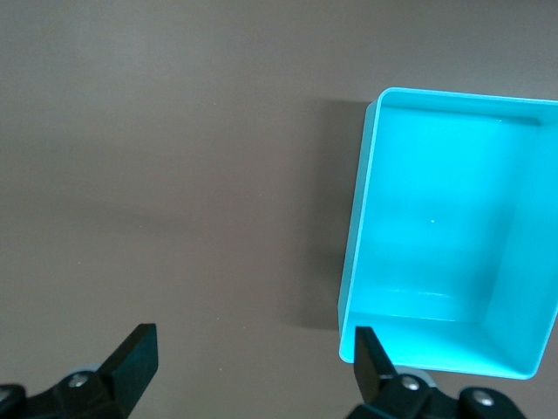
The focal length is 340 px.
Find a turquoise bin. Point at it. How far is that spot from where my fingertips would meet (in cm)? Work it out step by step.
Where the fingertips would meet: pixel (258, 333), depth ≈ 16.4 cm
Turquoise bin: pixel (450, 271), depth ≈ 47.8 cm
Ahead = object depth - fingertip depth = 47.8 - 16.4 = 31.4 cm
Right of the fingertips ≈ 25.2 cm
Down from the fingertips ≈ 2.6 cm
Straight-line distance = √(ahead² + right² + down²) = √(31.4² + 25.2² + 2.6²) = 40.3 cm
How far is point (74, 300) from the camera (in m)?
0.520
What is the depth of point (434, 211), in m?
0.456
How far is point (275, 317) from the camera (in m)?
0.513
